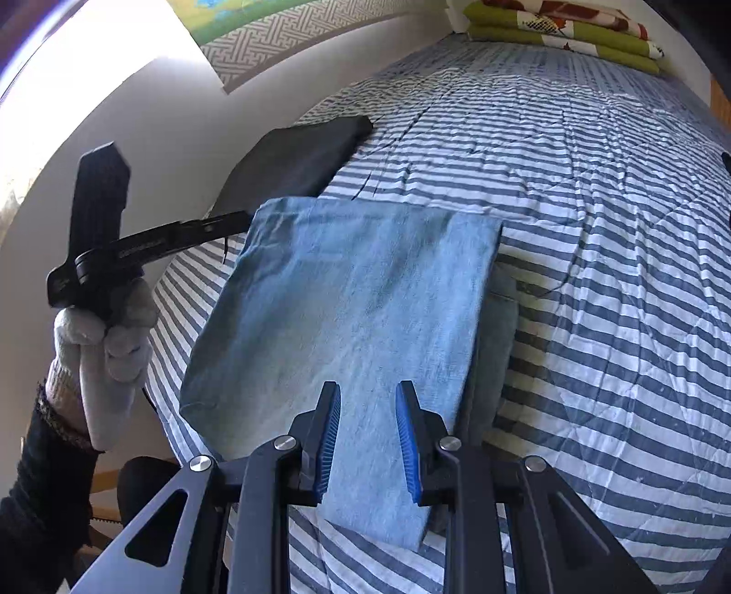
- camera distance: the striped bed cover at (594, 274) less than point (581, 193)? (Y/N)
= Y
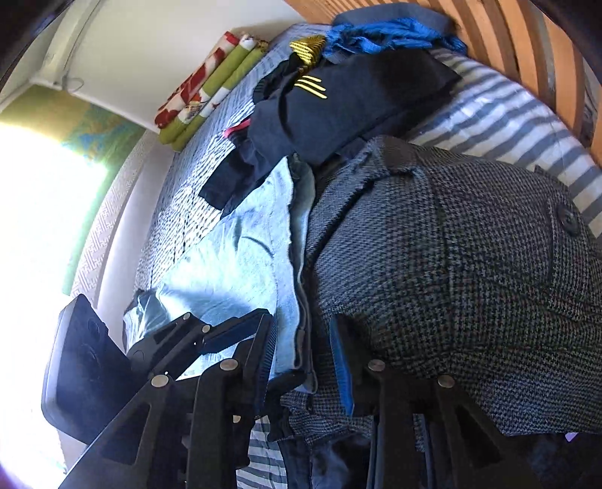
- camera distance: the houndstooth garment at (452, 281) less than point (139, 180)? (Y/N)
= Y
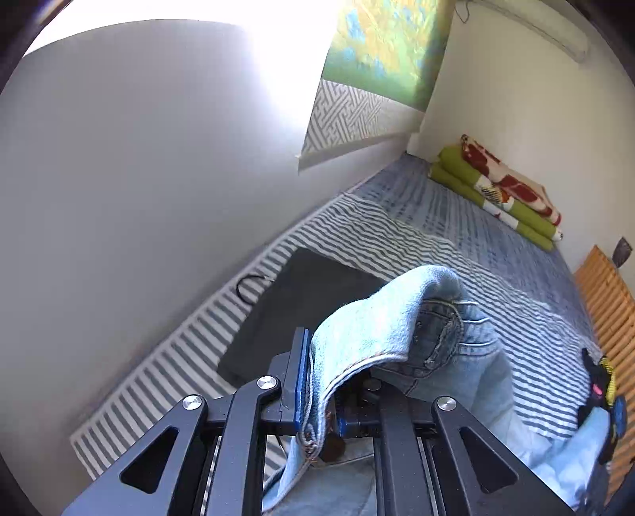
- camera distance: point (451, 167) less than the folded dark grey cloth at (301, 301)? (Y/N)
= N
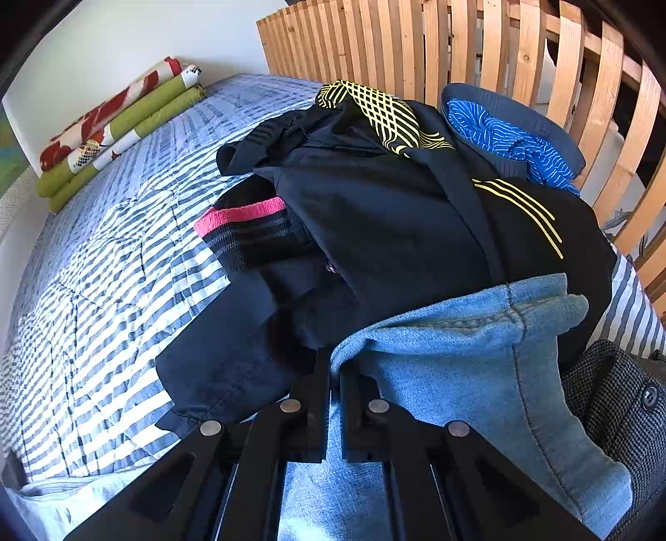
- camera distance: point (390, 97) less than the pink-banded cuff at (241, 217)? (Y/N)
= N
